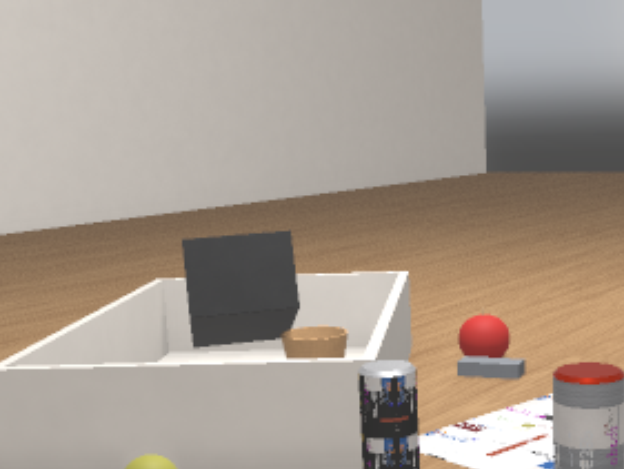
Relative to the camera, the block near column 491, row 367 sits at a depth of 141 centimetres.
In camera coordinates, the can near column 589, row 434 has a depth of 91 centimetres.
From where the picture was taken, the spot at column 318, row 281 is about 163 centimetres away.
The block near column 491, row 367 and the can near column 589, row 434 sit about 50 centimetres from each other.
